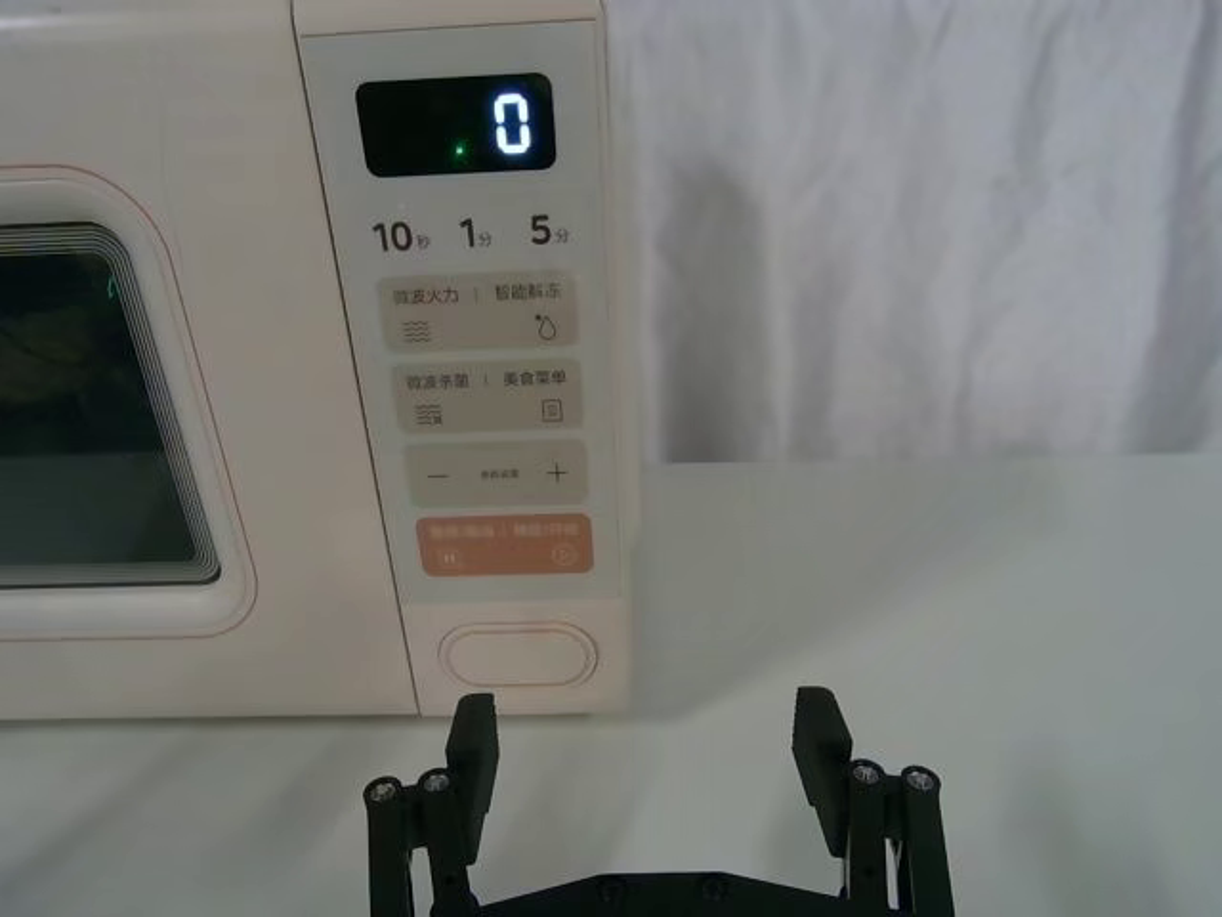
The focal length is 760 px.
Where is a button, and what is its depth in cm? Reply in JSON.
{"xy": [482, 654], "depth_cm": 27.3}
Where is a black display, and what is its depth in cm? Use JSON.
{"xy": [464, 125], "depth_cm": 20.1}
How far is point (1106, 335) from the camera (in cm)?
55.3
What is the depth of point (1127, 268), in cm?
53.2
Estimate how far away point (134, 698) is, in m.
0.29
